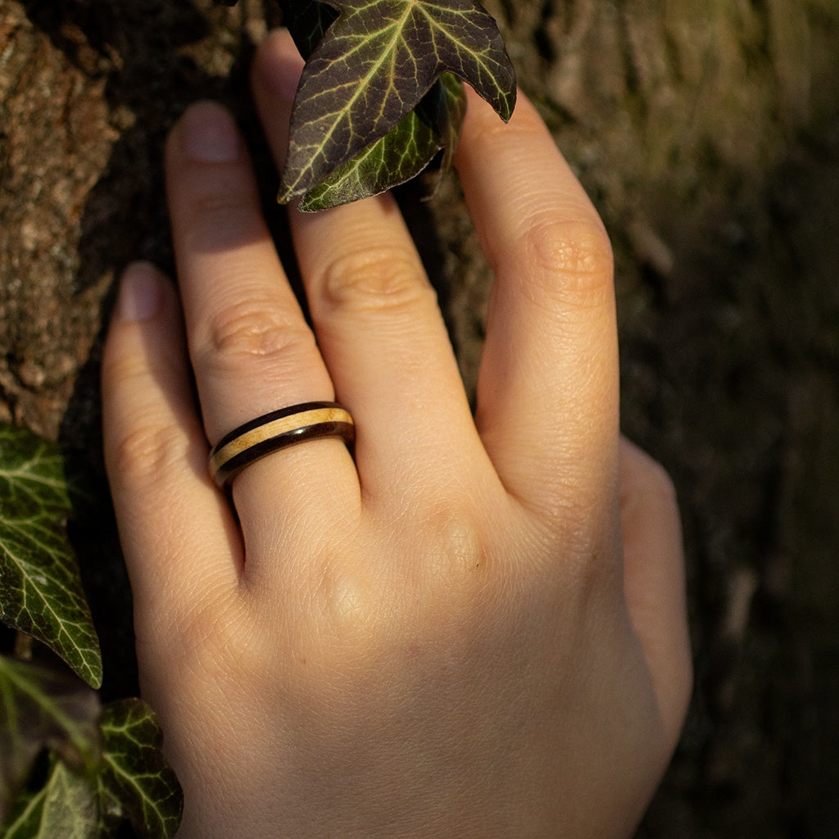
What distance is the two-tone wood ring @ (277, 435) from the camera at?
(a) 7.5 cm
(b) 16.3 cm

(b)

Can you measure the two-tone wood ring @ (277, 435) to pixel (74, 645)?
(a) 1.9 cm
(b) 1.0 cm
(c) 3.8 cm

(c)

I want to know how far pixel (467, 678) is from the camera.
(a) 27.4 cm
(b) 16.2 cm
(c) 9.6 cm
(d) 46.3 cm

(b)

